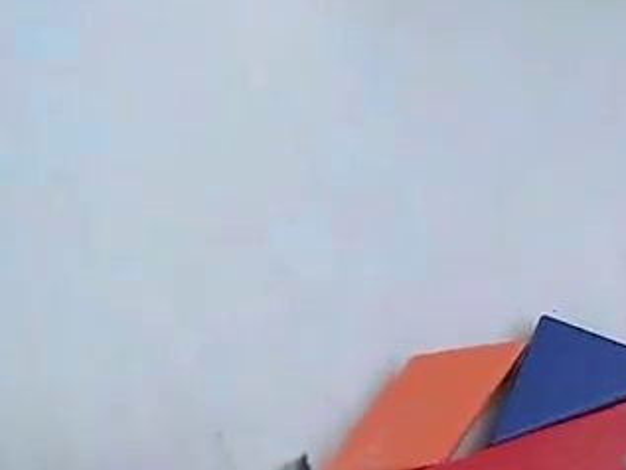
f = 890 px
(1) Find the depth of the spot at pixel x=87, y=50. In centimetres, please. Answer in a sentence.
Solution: The distance from the camera to the spot at pixel x=87, y=50 is 32.4cm.
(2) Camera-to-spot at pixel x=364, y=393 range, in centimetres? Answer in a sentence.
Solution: The z-distance from the camera to the spot at pixel x=364, y=393 is 24.4cm.
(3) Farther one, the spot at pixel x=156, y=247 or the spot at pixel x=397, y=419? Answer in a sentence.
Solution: Of the pair the spot at pixel x=156, y=247 and the spot at pixel x=397, y=419, the one farther out is the spot at pixel x=156, y=247.
